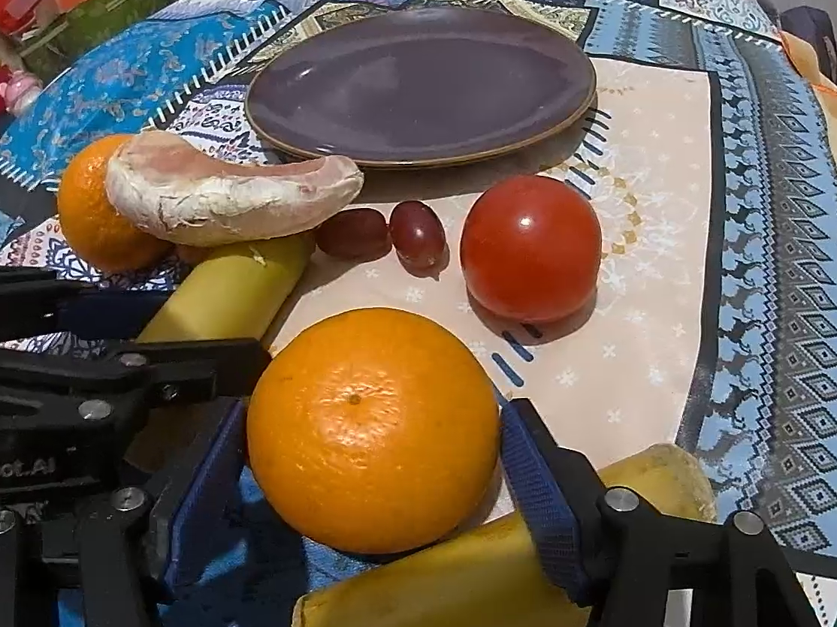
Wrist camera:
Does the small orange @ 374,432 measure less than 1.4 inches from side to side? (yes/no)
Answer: no
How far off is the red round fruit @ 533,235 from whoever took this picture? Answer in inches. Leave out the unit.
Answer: 5
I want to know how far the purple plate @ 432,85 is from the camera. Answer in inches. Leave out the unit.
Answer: 9
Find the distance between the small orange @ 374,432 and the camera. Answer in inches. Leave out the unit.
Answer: 4
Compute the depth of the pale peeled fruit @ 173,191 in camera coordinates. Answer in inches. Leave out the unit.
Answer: 6
